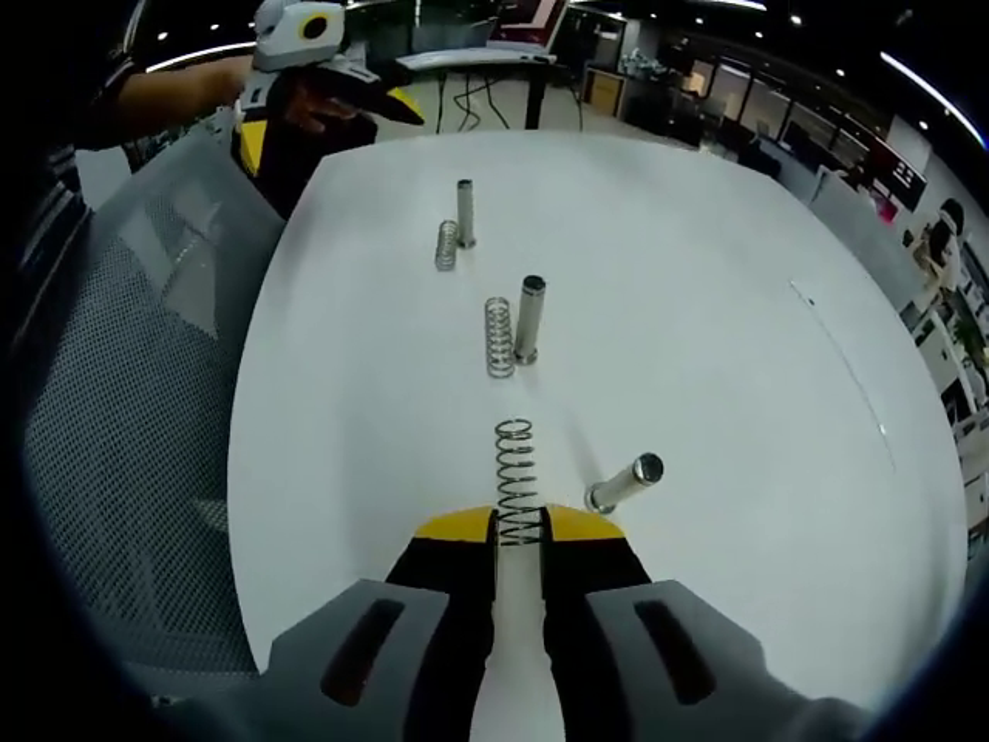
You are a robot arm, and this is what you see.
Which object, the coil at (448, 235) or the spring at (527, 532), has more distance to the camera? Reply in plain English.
The coil, by depth.
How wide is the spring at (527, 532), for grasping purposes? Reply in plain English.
Looks like 1.8 cm.
